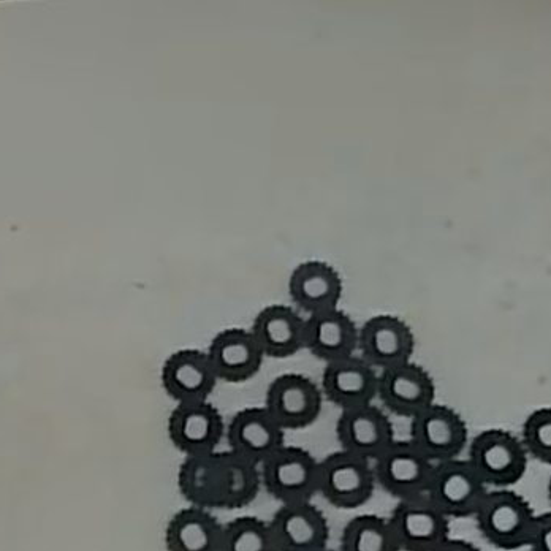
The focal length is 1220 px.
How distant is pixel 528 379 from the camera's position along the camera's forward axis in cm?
24.9

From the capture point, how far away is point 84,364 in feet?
0.800

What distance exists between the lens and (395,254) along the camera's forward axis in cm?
25.5

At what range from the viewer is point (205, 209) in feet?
0.839

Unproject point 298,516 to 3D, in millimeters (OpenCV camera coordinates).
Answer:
(4, 45, 235)

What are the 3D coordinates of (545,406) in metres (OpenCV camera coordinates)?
(0.052, 0.025, 0.246)

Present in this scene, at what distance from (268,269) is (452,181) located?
0.144ft

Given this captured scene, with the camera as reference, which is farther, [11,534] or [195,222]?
[195,222]

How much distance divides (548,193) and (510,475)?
0.060 m

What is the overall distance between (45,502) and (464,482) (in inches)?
3.13

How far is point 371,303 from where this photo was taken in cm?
25.1

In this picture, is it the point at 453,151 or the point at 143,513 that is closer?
the point at 143,513

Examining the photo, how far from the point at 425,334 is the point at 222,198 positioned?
50 millimetres

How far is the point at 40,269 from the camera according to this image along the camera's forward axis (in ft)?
0.819

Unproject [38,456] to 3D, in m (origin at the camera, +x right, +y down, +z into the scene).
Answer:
(-0.046, 0.035, 0.236)

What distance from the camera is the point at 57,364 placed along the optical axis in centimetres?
24.3

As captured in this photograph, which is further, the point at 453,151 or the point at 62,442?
the point at 453,151

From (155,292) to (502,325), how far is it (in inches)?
2.77

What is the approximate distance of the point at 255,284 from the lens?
0.824 feet

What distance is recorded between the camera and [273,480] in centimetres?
23.8

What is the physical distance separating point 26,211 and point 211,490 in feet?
0.230
